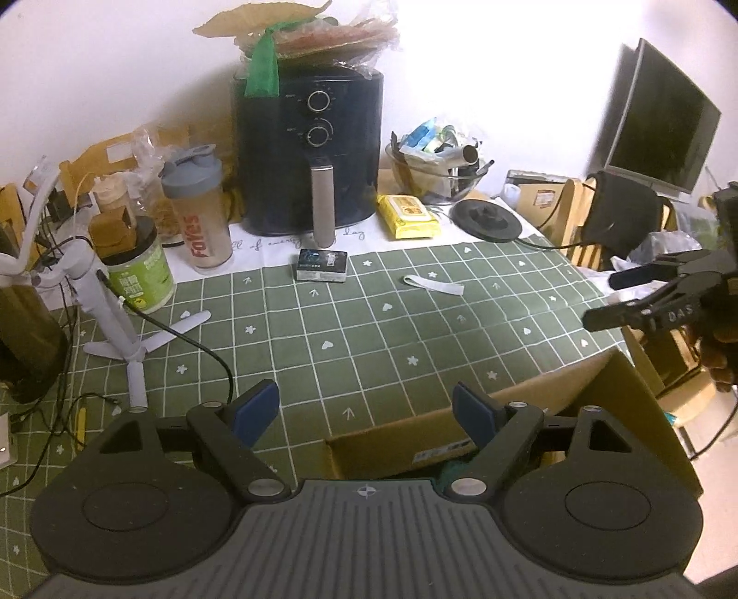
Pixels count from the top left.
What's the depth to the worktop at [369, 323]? 46.5cm
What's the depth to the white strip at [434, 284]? 52.3cm
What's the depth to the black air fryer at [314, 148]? 46.6cm
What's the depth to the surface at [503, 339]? 45.9cm
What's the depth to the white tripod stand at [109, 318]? 29.5cm
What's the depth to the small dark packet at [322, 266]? 50.0cm
